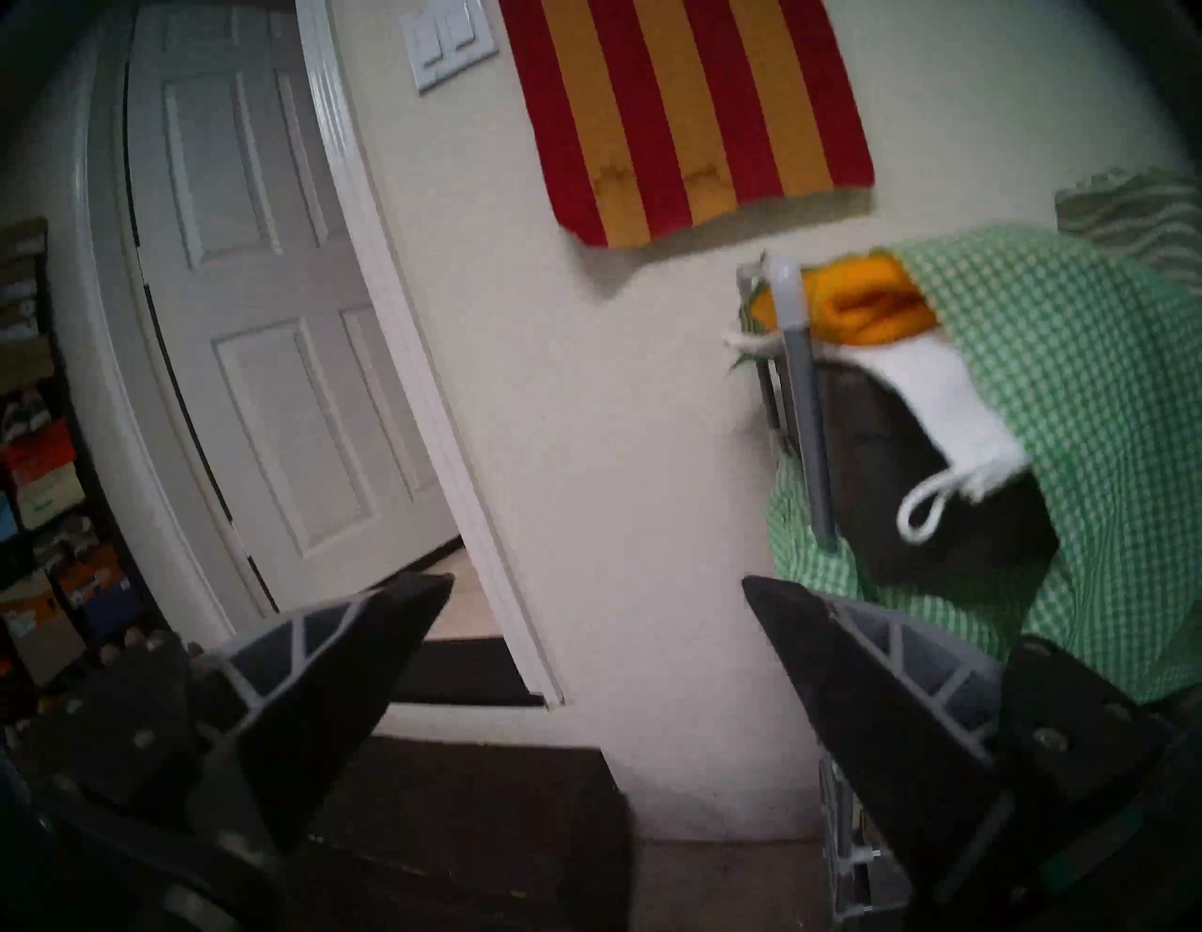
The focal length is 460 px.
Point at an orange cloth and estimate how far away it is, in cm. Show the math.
Location: (866, 302)
Edge pixels: (808, 309), (920, 292)
Span in pixels = sqrt((920 - 808)^2 + (309 - 292)^2) = 113 px
Physical span: about 4.7 cm
Depth = focal length * physical span / span in pixels = 460 * 4.7 / 113 = 19.1 cm
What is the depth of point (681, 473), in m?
0.58
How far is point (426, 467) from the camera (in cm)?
141.0
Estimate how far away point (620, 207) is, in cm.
48.3
